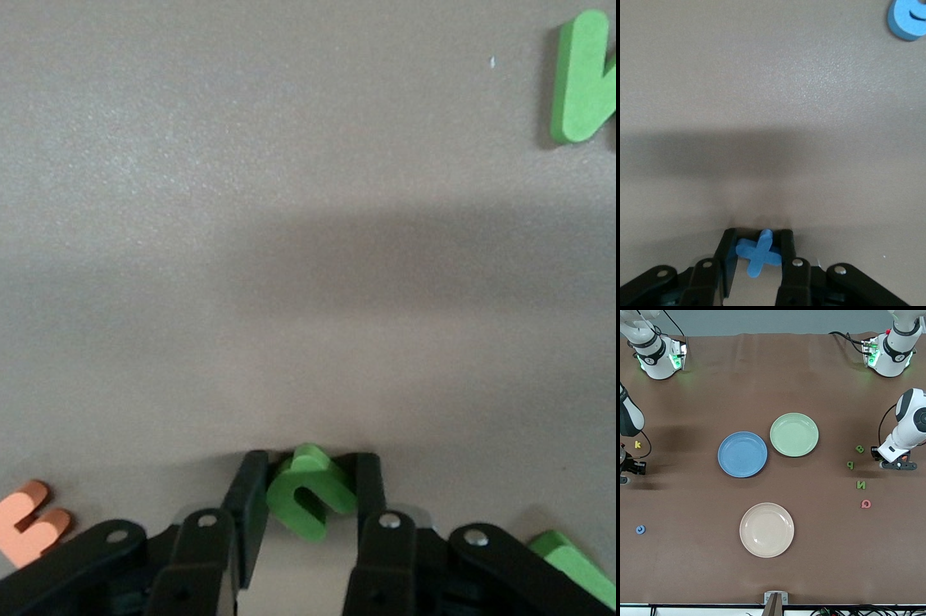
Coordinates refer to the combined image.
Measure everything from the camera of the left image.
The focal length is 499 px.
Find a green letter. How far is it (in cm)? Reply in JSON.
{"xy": [309, 490], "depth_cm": 16.0}
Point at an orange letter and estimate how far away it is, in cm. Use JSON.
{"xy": [24, 524], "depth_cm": 15.7}
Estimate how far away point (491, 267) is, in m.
0.145
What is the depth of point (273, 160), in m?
0.138
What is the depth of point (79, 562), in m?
0.100
